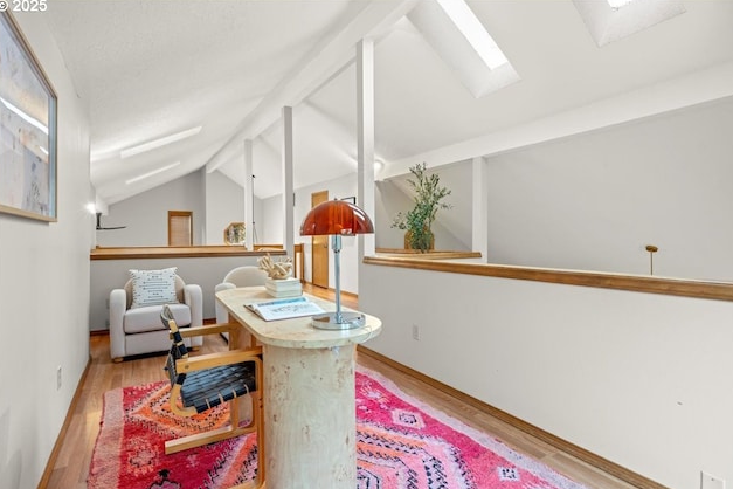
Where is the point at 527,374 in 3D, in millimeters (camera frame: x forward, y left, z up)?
(2089, -866, -701)

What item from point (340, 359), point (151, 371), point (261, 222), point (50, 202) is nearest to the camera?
point (340, 359)

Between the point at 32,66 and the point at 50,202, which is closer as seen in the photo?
the point at 32,66

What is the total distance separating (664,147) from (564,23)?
1.31 meters

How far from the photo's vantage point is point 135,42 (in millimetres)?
2174

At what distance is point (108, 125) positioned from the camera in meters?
3.54

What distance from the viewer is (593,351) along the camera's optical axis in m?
1.81

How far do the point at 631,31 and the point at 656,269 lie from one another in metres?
2.33

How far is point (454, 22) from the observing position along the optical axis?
10.9 feet

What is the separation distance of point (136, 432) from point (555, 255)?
14.6 ft

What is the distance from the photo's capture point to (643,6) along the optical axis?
2.46 m

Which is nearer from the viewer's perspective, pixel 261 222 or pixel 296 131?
pixel 296 131

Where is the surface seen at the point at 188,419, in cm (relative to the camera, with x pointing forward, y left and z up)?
(226, 103, -101)

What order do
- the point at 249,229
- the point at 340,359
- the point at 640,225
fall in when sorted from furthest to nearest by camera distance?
the point at 249,229, the point at 640,225, the point at 340,359

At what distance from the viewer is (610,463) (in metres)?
1.74

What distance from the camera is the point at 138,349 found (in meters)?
3.30

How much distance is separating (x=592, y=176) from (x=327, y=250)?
4741 millimetres

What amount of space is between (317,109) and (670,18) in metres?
4.10

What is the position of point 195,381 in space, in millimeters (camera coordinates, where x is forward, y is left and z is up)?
(1693, 743, -598)

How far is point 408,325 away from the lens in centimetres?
296

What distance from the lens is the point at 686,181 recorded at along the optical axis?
311 cm

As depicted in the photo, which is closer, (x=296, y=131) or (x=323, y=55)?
(x=323, y=55)

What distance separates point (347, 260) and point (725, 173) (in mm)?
4976
